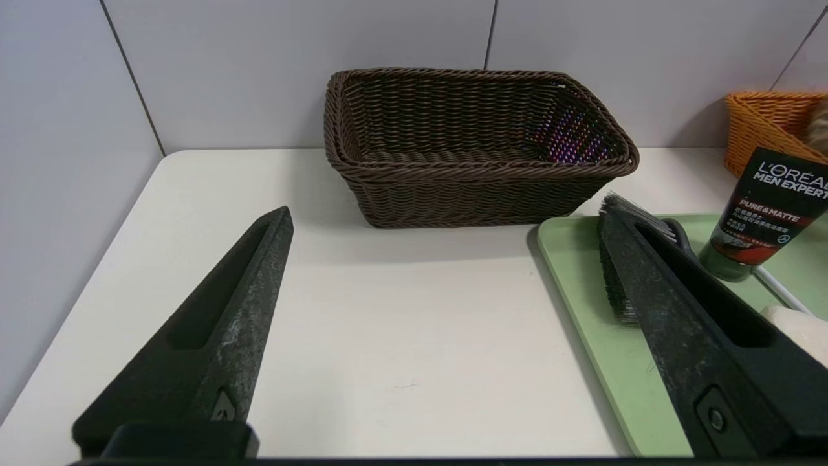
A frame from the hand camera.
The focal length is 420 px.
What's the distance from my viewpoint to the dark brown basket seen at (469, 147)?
~547 millimeters.
